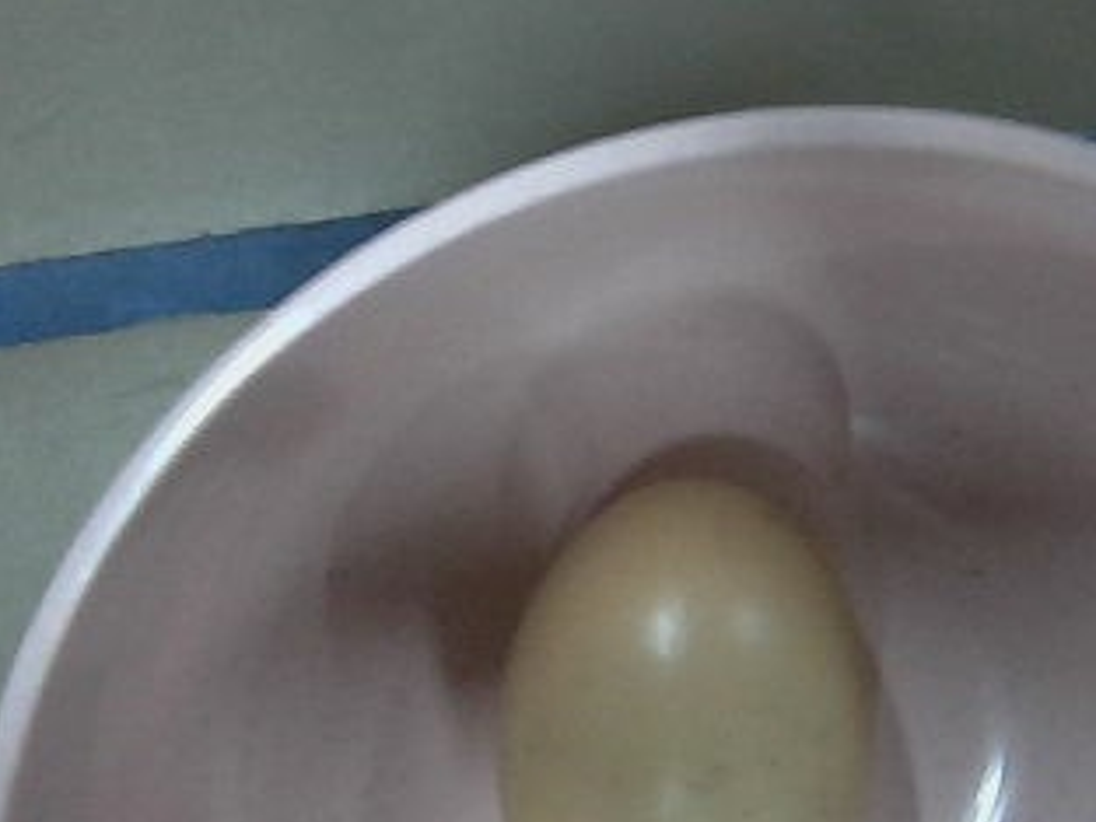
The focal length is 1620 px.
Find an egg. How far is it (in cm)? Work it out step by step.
Location: (695, 673)
Opposite edges: (502, 739), (870, 739)
Span in the image = 870 − 502 = 368 px
Physical span ≈ 4.0 cm
Distance from the camera = focal length × physical span / span in the image = 1620 × 4.0 / 368 = 17.6 cm
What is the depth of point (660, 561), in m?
0.176
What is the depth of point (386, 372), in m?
0.155
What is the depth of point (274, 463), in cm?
15.2
